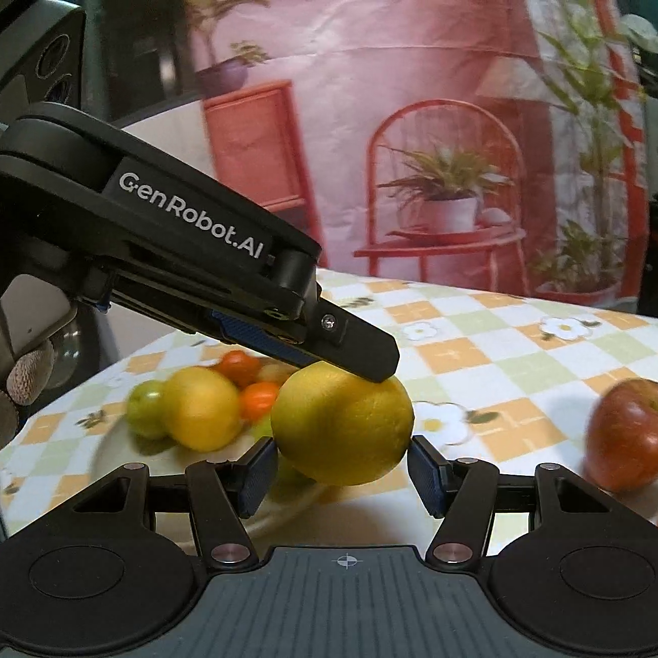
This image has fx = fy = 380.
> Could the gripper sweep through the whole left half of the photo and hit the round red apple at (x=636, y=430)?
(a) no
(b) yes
(a)
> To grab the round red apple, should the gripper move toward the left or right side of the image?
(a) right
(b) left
(a)
